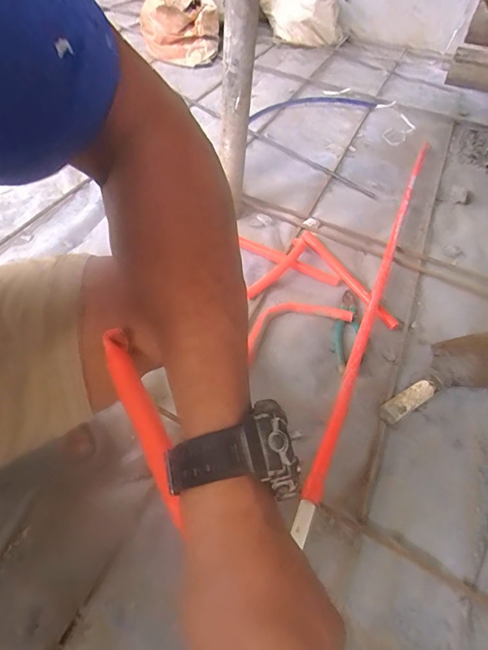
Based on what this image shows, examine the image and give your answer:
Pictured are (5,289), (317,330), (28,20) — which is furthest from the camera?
(317,330)

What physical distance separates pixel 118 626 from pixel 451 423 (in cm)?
58.2

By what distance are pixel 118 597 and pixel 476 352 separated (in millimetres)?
737

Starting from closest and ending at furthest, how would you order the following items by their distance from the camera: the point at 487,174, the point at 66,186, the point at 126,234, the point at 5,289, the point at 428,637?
the point at 126,234 → the point at 5,289 → the point at 428,637 → the point at 66,186 → the point at 487,174

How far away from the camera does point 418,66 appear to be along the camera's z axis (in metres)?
1.79

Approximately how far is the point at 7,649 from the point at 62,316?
17.48 inches

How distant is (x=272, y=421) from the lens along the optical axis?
8.08 inches

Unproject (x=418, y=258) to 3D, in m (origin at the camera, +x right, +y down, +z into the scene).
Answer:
(0.408, -0.156, 0.924)

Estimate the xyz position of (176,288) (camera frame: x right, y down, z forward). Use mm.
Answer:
(-37, -20, 220)

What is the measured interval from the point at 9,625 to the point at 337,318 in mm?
682

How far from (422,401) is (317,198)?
1.937 feet

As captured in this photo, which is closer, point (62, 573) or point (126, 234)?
point (126, 234)

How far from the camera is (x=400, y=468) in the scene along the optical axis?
0.63 metres

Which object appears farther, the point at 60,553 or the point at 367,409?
the point at 367,409

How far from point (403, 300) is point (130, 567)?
69.9cm

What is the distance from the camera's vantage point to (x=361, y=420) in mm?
668

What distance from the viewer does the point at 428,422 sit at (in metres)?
0.67

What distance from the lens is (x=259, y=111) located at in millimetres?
1363

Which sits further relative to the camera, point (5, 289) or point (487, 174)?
point (487, 174)

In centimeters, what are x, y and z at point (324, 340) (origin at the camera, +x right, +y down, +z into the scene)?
(15.6, 2.9, 77.1)

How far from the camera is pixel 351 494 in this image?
60.3 centimetres

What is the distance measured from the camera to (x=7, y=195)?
3.245 ft

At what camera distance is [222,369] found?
8.24 inches
